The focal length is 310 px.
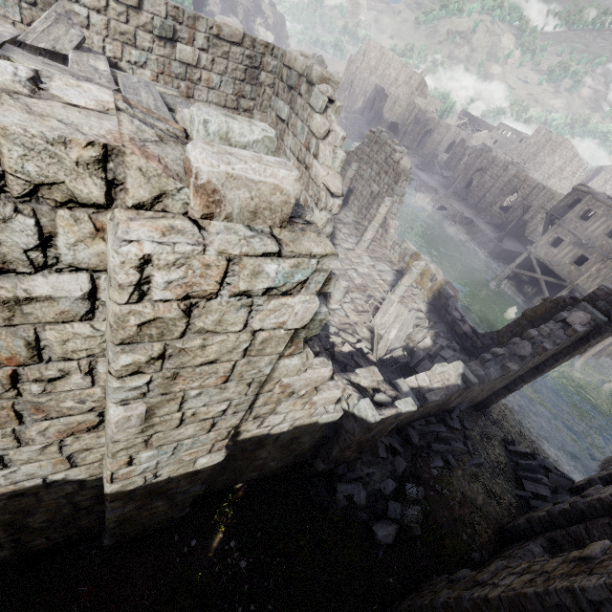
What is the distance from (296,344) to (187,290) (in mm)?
1812

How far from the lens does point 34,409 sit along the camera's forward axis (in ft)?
7.94

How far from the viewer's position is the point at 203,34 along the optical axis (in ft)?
27.8

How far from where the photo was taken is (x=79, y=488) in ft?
12.6

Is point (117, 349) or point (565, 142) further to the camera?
point (565, 142)

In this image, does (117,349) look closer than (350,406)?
Yes

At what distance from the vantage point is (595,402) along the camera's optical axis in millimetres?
21797

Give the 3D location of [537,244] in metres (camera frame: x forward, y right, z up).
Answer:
(27.42, 20.78, 5.53)

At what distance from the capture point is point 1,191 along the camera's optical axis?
1.29 metres

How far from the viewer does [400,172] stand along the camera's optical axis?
17.8 meters

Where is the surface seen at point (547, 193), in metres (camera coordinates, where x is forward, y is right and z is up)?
(36.44, 28.75, 13.38)

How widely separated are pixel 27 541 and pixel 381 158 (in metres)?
21.2

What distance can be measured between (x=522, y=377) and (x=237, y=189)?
47.6 feet

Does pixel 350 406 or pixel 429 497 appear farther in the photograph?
pixel 429 497

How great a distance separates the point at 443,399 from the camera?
870 centimetres

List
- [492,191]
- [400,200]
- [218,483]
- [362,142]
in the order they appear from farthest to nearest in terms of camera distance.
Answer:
[492,191]
[362,142]
[400,200]
[218,483]

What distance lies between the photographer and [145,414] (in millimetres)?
2469

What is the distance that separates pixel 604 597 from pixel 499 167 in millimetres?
48999

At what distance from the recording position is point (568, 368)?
79.0 ft

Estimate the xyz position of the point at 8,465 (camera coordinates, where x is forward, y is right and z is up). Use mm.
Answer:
(2852, -2776, -1484)

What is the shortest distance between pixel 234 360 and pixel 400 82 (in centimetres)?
8961

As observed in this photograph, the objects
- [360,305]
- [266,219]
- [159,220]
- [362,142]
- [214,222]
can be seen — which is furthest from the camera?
[362,142]

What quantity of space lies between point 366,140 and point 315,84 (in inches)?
533
